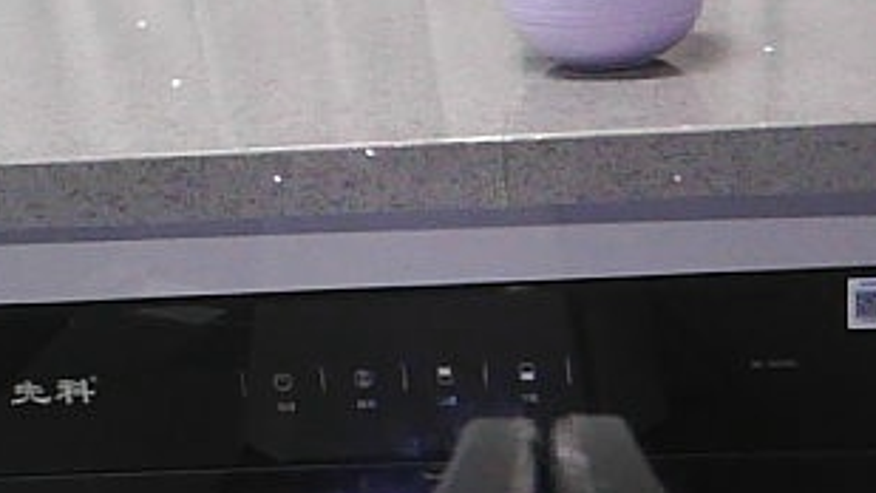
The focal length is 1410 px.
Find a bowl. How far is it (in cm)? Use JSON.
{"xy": [596, 9], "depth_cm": 79.8}
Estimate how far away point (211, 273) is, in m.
0.782
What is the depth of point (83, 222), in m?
0.763
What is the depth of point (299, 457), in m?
0.820
